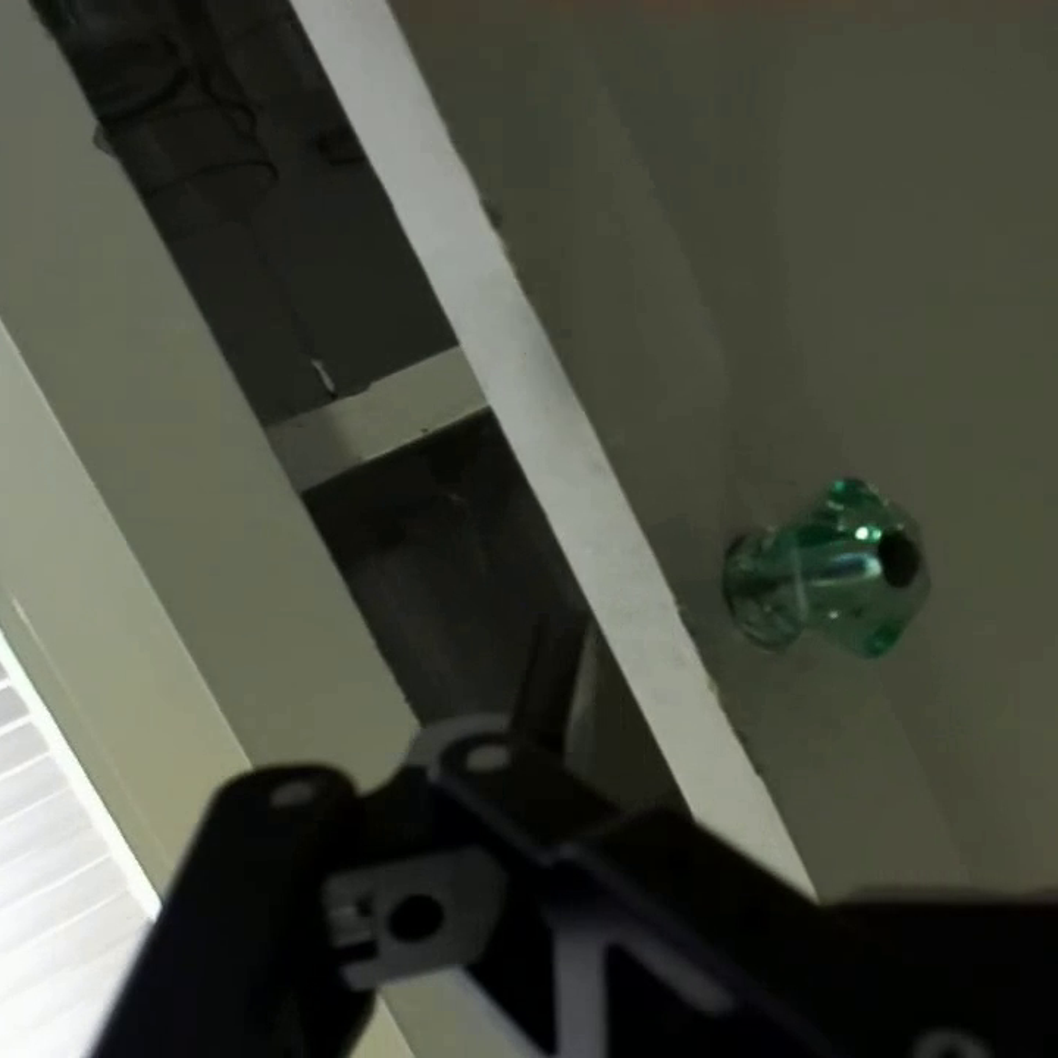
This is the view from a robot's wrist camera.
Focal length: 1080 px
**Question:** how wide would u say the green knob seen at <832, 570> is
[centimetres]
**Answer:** Something like 3.4 cm.

